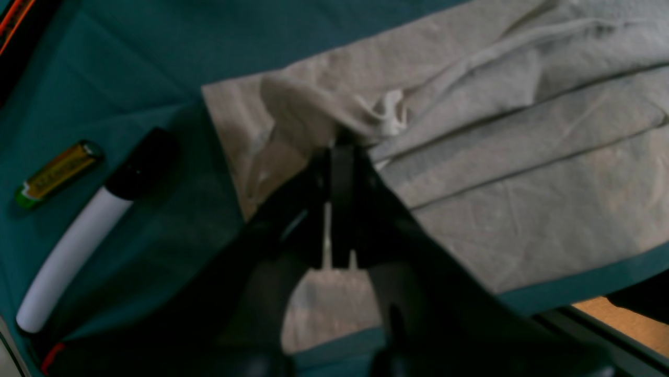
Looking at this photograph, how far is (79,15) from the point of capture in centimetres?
15.2

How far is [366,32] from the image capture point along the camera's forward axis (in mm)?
161

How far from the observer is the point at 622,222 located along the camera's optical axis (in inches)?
6.98

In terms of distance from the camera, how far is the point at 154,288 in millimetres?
165

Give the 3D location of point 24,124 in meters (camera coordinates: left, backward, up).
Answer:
(0.176, -0.155, 0.037)

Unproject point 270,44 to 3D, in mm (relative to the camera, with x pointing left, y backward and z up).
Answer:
(39, -159, 82)

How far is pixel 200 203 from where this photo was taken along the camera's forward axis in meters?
0.163

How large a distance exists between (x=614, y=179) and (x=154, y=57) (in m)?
0.283

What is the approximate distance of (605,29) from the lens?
0.543 feet

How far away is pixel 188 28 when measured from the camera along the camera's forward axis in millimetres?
156

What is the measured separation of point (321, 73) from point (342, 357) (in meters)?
0.169

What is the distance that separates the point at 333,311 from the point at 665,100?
24.4 cm

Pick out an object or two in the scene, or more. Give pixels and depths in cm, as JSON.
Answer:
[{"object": "black cap", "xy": [145, 163], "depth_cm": 15.2}, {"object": "battery", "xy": [59, 174], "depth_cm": 14.6}]

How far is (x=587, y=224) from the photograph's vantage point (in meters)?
0.176

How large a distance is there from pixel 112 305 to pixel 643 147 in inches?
13.28
